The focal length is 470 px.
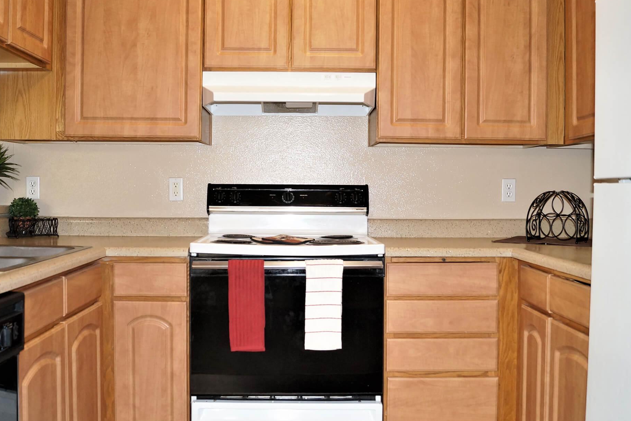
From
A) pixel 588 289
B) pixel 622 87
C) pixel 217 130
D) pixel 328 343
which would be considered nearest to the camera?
pixel 622 87

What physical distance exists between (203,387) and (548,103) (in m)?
1.92

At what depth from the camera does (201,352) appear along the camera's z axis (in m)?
1.84

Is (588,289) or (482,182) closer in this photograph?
(588,289)

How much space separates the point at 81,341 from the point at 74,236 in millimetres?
804

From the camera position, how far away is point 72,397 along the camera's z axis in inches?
62.3

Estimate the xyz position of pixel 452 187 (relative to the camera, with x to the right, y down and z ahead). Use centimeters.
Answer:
(70, -12, 244)

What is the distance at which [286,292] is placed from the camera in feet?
6.03

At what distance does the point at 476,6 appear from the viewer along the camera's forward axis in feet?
6.94

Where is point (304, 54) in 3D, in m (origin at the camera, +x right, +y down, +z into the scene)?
(-0.05, -0.69, 2.10)

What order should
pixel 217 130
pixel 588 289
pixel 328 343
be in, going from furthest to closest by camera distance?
pixel 217 130, pixel 328 343, pixel 588 289

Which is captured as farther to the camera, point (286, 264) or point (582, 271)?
point (286, 264)

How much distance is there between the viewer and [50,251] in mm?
1797

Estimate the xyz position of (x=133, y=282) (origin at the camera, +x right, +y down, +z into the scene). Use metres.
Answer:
(-0.72, 0.28, 1.85)

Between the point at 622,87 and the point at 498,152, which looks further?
the point at 498,152

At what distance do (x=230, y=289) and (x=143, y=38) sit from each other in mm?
1162

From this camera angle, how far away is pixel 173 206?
237 cm

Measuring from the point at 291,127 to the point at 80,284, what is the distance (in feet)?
4.04

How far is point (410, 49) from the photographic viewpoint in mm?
2112

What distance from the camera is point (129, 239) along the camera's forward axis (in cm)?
215

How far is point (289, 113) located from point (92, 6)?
98 cm

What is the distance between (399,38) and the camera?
210 cm

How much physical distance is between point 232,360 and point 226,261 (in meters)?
0.39
